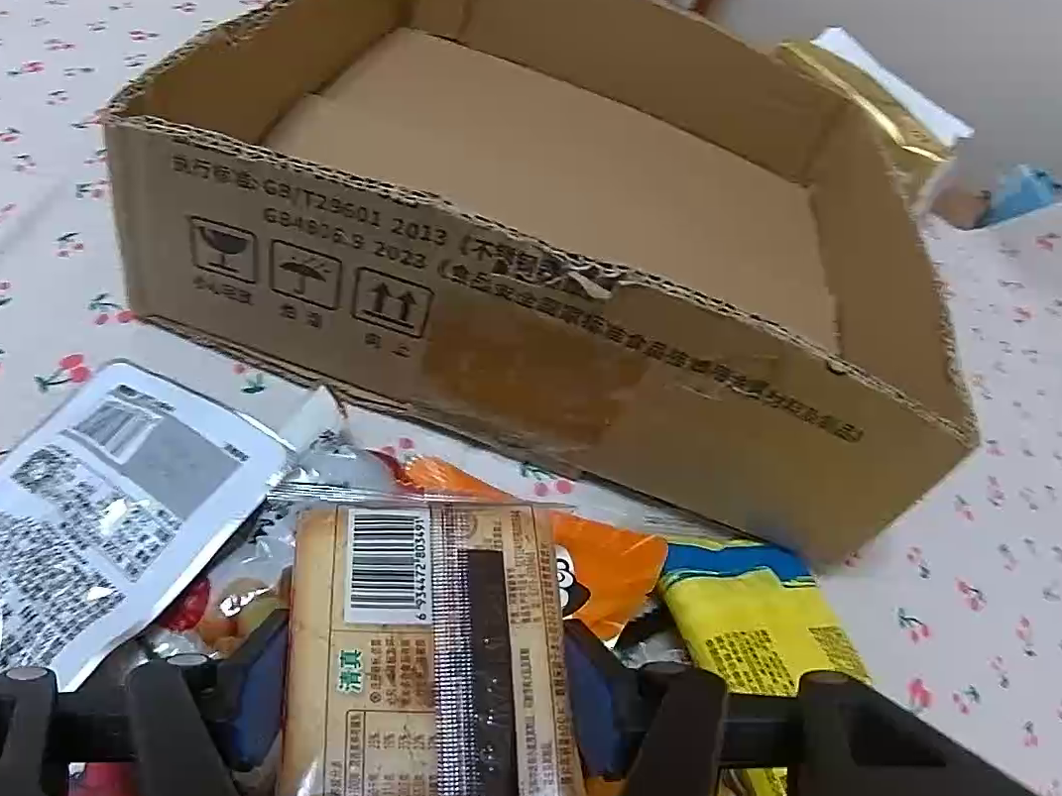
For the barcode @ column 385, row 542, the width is 15 millimetres.
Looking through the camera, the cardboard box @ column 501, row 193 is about 276 millimetres away.
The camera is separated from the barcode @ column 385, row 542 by 138 millimetres.
